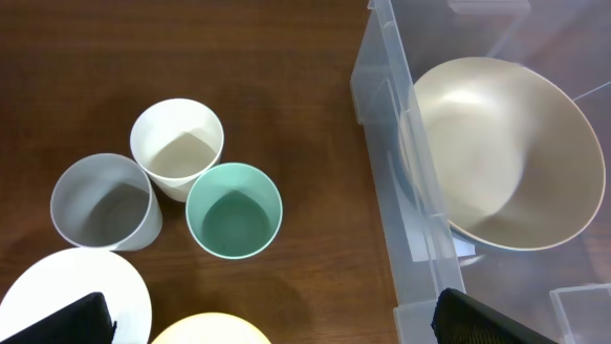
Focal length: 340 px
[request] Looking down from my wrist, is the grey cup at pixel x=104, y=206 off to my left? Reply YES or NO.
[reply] YES
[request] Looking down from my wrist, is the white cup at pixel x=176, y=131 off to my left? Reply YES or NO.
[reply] YES
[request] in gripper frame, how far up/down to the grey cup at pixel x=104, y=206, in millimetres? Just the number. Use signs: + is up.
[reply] -84
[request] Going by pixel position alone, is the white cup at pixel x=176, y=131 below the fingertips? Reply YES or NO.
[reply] NO
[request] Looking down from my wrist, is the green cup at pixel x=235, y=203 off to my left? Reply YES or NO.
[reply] YES
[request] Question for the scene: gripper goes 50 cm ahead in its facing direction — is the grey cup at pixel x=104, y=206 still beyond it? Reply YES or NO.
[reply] NO
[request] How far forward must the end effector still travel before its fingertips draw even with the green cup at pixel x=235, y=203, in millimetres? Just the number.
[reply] 231
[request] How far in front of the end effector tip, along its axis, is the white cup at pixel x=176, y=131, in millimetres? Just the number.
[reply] 251
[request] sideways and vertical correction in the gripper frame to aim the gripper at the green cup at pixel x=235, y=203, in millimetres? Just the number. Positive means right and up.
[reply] (-41, -92)
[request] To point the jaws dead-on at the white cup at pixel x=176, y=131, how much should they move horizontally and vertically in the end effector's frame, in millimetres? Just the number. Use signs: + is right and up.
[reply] (-97, -23)
